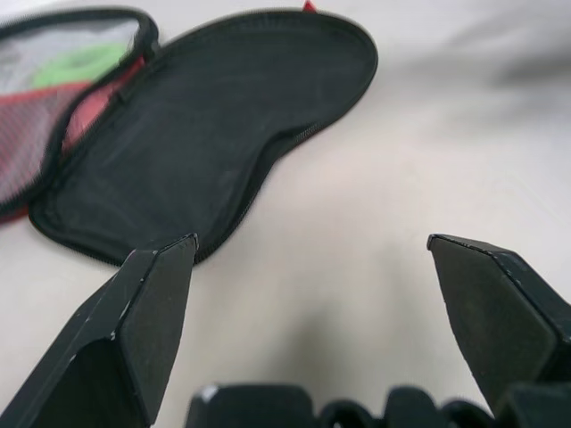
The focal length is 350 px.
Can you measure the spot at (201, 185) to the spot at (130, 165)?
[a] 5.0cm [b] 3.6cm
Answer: a
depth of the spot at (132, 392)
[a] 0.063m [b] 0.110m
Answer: a
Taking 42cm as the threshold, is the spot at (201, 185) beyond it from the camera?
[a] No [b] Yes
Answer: a
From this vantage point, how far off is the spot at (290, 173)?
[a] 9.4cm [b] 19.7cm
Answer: b
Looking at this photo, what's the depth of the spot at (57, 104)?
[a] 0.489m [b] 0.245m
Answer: b
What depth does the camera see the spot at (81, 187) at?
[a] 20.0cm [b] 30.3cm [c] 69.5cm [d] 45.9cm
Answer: a
